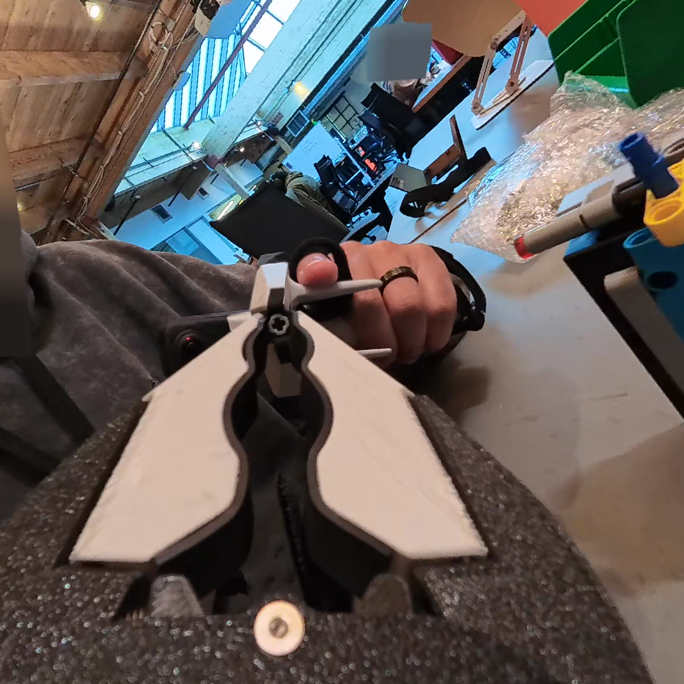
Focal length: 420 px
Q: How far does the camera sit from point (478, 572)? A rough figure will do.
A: Approximately 6 centimetres.
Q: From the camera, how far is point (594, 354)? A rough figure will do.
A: Approximately 25 centimetres.
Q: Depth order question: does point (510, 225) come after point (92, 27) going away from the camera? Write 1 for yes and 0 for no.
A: 0
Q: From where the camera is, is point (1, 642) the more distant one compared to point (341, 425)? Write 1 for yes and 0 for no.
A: 0
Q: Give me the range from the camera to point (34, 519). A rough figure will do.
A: Approximately 6 centimetres.
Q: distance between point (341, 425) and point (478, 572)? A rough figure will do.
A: Approximately 3 centimetres.
